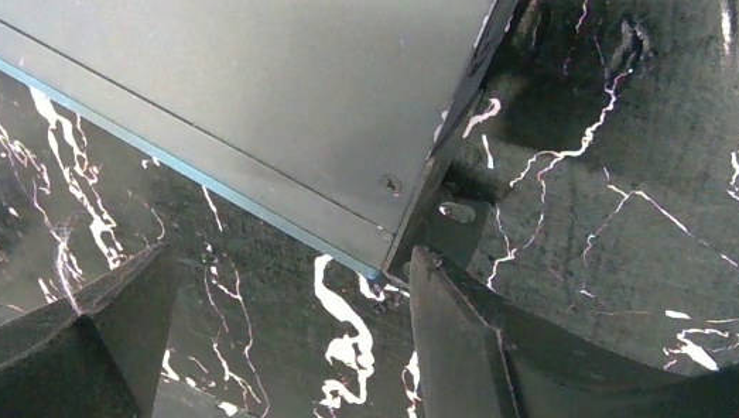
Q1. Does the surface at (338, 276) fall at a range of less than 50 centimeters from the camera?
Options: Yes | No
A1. Yes

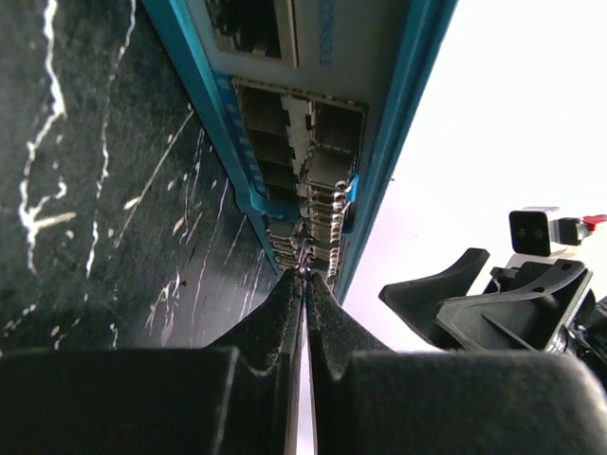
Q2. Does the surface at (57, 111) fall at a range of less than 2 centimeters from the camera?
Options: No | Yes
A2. No

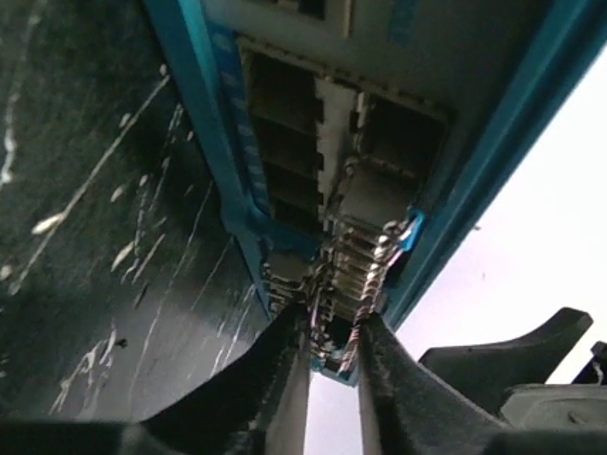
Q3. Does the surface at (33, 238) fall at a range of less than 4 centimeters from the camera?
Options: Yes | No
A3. No

